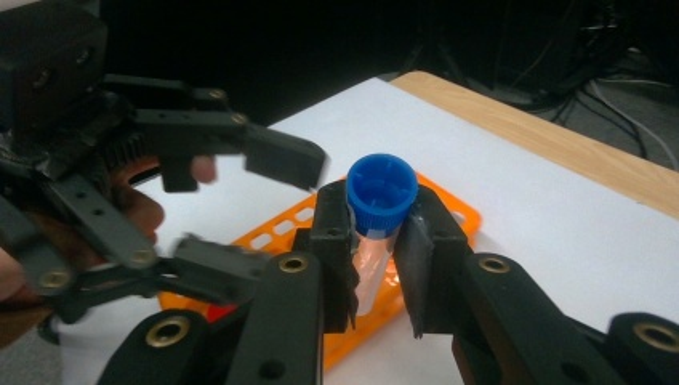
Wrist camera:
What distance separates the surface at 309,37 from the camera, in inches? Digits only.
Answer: 44.0
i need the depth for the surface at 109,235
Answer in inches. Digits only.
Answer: 4.7
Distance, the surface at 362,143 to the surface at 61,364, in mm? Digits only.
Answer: 373
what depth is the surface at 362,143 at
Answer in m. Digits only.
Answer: 0.456
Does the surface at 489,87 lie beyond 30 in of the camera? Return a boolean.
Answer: True
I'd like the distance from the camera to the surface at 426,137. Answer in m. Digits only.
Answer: 0.447
